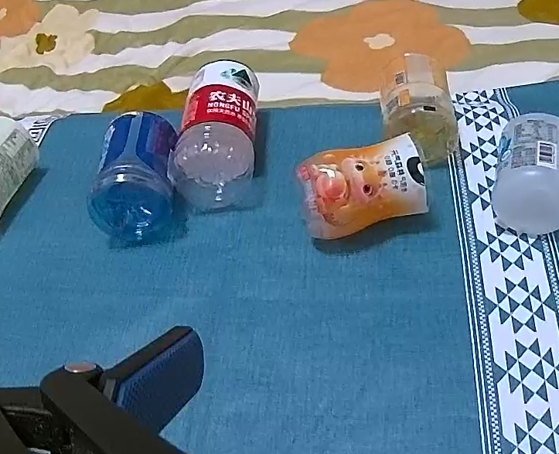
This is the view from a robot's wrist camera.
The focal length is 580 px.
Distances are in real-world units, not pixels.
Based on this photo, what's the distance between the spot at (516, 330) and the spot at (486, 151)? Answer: 17.1 cm.
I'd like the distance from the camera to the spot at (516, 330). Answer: 33.8 cm.
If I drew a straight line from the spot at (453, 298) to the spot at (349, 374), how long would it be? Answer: 8.6 cm.
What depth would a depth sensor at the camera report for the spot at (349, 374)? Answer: 33.9 cm.
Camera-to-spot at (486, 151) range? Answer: 44.8 cm.
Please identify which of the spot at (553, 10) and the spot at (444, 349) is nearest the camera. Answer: The spot at (444, 349).
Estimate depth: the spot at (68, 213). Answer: 46.9 cm.
